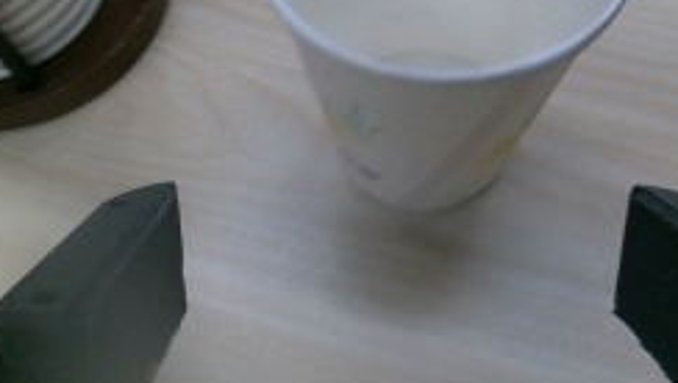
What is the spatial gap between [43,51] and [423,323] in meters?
0.14

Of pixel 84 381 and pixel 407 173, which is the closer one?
pixel 84 381

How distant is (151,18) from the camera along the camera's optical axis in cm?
20.3

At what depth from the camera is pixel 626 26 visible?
0.19 m

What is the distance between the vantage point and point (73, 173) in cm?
18.7

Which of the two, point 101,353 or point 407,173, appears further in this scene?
point 407,173

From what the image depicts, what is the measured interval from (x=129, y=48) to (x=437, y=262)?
0.12 meters

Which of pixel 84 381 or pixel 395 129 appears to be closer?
pixel 84 381

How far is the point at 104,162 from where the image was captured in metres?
0.19

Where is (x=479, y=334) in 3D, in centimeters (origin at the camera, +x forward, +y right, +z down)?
(15.7, 3.6, 3.7)

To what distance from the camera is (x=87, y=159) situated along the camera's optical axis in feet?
0.62

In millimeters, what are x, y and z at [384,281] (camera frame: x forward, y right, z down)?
(165, 12, 25)

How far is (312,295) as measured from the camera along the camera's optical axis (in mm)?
165

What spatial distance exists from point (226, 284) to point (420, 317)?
0.05m

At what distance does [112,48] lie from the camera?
192mm

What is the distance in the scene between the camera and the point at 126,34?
194mm
